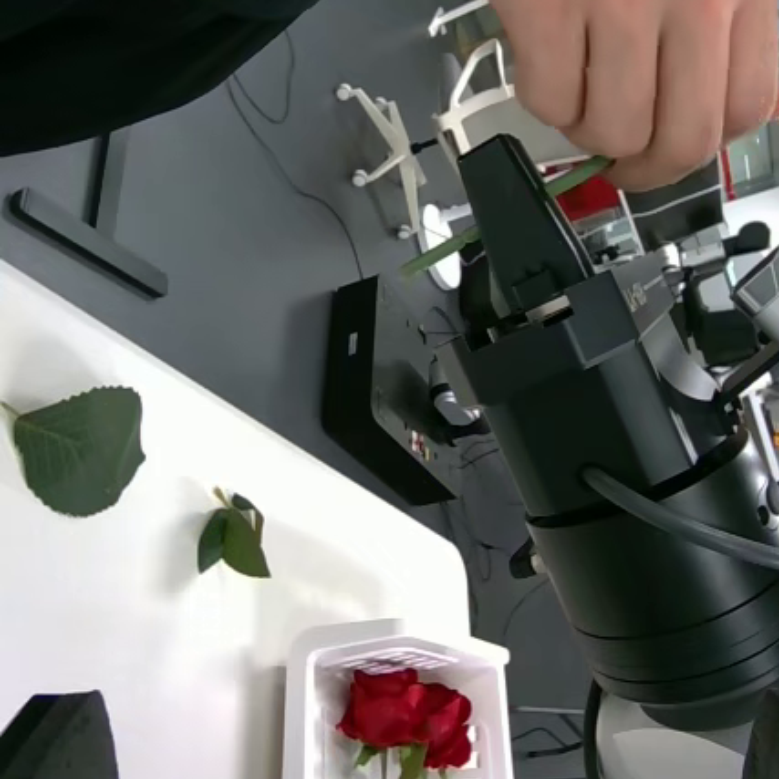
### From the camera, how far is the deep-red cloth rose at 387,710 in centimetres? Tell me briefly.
Depth: 64 centimetres.

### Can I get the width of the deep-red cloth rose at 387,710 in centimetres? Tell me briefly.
Close to 7 centimetres.

